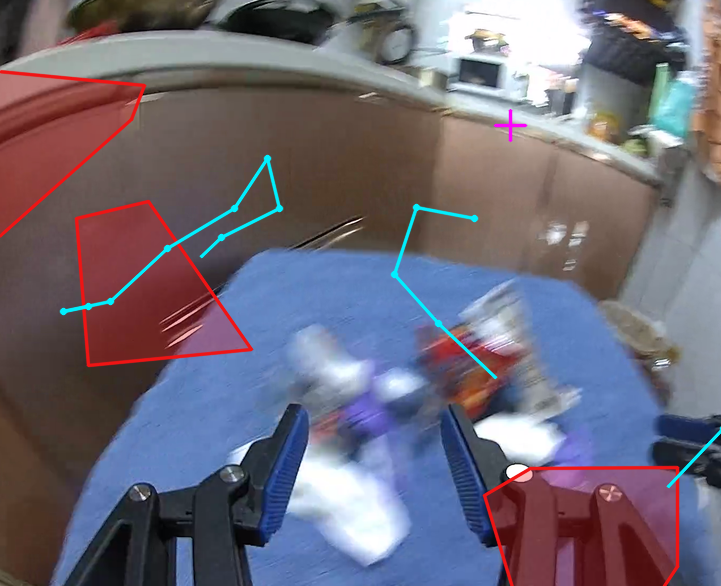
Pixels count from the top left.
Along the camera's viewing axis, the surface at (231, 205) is 0.44 m out.
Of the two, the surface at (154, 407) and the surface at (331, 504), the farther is the surface at (154, 407).
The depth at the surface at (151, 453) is 0.19 m.
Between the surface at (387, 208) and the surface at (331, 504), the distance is 0.87 m.
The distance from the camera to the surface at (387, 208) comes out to 0.94 m.
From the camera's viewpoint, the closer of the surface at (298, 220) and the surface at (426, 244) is the surface at (298, 220).
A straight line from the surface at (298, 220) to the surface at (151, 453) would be 0.48 m long.
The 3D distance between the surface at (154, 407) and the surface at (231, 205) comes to 0.31 m.
